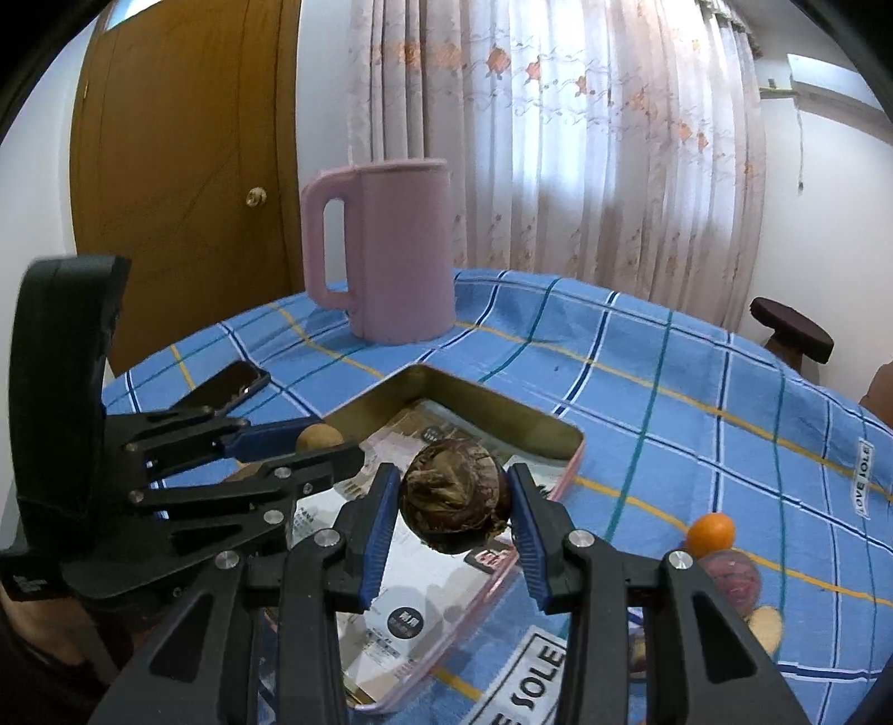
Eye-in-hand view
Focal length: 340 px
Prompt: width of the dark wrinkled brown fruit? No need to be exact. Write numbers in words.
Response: thirty-six millimetres

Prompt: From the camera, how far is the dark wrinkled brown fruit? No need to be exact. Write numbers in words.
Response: one hundred one millimetres

